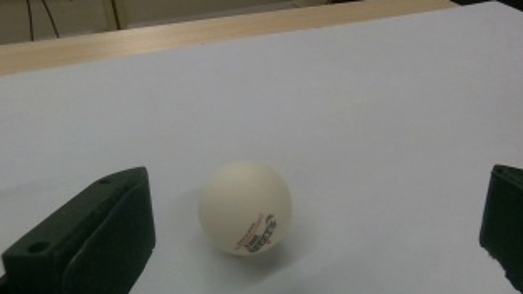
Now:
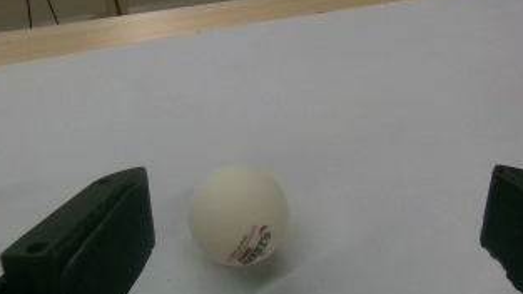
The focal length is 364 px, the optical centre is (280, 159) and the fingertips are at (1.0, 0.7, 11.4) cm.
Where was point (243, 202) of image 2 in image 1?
[251, 194]
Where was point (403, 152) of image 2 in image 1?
[401, 156]
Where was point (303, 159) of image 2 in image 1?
[304, 161]
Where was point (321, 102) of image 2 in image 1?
[321, 109]
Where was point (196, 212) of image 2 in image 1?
[206, 205]
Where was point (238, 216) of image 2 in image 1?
[245, 207]
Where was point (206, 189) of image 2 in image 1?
[215, 183]
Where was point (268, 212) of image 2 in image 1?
[273, 204]
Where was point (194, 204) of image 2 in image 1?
[204, 198]
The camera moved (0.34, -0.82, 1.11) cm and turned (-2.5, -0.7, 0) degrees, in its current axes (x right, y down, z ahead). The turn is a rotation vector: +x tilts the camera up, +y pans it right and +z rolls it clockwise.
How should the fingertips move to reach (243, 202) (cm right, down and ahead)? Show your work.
Match in image 1: (251, 194)
Lens distortion: small
With the camera's turn undone = (251, 194) rotated by (2.5, 0.7, 0) degrees = (256, 178)
Disparity in y = 178 - 202 = -24 px
Pixels from centre = 178 - 159 = 19 px
Depth = (focal length * move down - pixels from centre * move ahead) / disparity = (364 * (-0.82) - 19 * 1.11) / (-24) = (-298.48 - 21.09) / (-24) = -319.57 / (-24) = 13.3 cm
Right of the camera = (x - centre x) * depth / focal length = (243 - 280) * 13.3 / 364 = -1.4 cm
Down from the camera = (y - centre y) * depth / focal length = (202 - 159) * 13.3 / 364 = 1.6 cm
From the fingertips = (right, down, depth) - fingertips = (-1.4, 1.6, 13.3) - (1.0, 0.7, 11.4) = (-2.4, 0.9, 1.9) cm
Is that point where the fingertips would close? no
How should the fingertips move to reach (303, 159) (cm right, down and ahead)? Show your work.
Match in image 1: (304, 161)
Lens distortion: small
With the camera's turn undone = (304, 161) rotated by (2.5, 0.7, 0) degrees = (308, 145)
Disparity in y = 145 - 159 = -14 px
Pixels from centre = 145 - 159 = -14 px
Depth = (focal length * move down - pixels from centre * move ahead) / disparity = (364 * (-0.82) - (-14) * 1.11) / (-14) = (-298.48 - (-15.54)) / (-14) = -282.94 / (-14) = 20.2 cm
Right of the camera = (x - centre x) * depth / focal length = (303 - 280) * 20.2 / 364 = 1.3 cm
Down from the camera = (y - centre y) * depth / focal length = (159 - 159) * 20.2 / 364 = 0.0 cm
From the fingertips = (right, down, depth) - fingertips = (1.3, 0.0, 20.2) - (1.0, 0.7, 11.4) = (0.3, -0.7, 8.8) cm
Is that point where the fingertips would close? no
